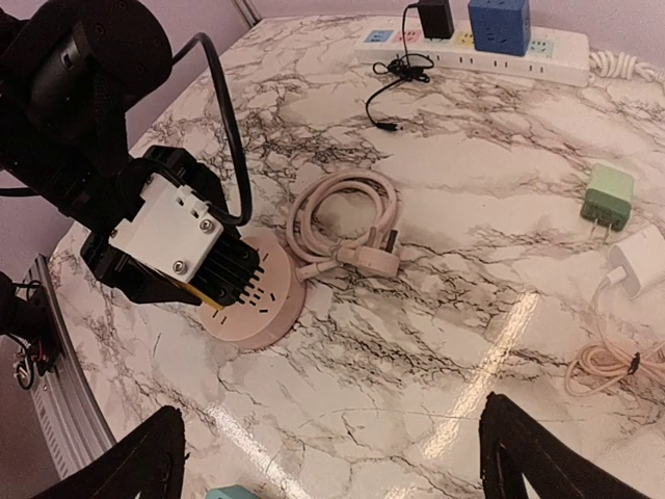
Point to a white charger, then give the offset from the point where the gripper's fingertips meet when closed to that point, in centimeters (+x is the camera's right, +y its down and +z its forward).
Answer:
[635, 260], offset (22.1, -4.2, 9.5)

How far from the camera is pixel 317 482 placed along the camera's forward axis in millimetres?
230

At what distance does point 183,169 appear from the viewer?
21.8 centimetres

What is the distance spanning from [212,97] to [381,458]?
59.4 centimetres

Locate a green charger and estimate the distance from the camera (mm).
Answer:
[608,195], 217 mm

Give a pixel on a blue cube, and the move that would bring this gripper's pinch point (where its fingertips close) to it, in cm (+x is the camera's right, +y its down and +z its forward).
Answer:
(499, 20), offset (18.0, -28.6, 19.5)

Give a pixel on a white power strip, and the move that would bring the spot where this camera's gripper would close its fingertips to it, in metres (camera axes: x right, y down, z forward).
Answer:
[490, 64], offset (0.190, -0.261, 0.251)

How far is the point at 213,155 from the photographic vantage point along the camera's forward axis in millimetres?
478

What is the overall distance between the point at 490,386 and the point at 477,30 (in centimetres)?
34.8

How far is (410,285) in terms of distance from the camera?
28.0cm

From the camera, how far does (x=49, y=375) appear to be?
1.345 ft

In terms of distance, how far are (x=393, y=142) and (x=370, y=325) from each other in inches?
7.60

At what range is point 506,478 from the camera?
0.08m

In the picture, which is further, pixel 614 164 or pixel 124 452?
pixel 614 164

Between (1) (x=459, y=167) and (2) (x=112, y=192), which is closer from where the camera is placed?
(2) (x=112, y=192)

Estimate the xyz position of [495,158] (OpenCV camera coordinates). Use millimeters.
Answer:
(160, -83, 304)

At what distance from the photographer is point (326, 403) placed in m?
0.26

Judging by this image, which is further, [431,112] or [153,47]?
[431,112]

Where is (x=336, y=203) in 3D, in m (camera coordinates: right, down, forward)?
(0.012, -0.043, 0.349)

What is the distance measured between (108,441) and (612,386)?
0.48 metres

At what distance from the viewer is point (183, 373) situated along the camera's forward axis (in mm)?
322
